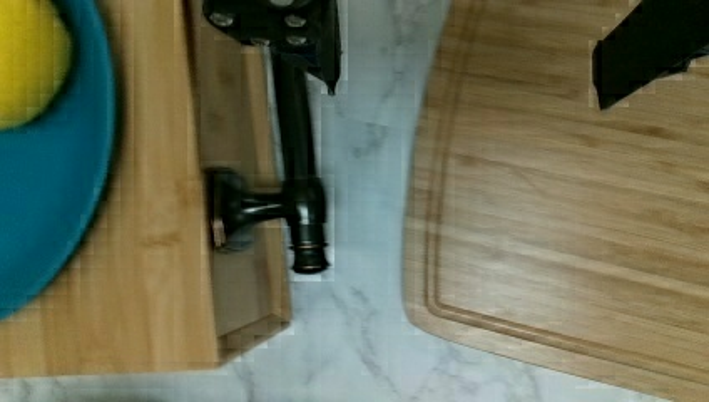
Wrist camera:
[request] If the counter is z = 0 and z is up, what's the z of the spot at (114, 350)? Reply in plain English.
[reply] The spot at (114, 350) is 12.9 cm above the counter.
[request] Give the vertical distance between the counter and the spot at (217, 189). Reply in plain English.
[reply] The spot at (217, 189) is 10.8 cm above the counter.
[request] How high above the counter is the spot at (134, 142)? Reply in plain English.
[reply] Relative to the counter, the height of the spot at (134, 142) is 13.1 cm.
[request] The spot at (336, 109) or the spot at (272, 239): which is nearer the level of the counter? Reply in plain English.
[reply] The one that's lower is the spot at (336, 109).
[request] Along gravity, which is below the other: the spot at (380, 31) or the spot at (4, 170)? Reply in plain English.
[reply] The one that's lower is the spot at (380, 31).
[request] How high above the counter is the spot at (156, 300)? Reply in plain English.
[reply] Relative to the counter, the height of the spot at (156, 300) is 13.0 cm.
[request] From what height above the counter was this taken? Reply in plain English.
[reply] The camera is 38.5 cm above the counter.
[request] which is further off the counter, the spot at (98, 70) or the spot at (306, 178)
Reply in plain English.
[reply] Of the spot at (98, 70) and the spot at (306, 178), the spot at (98, 70) is higher.
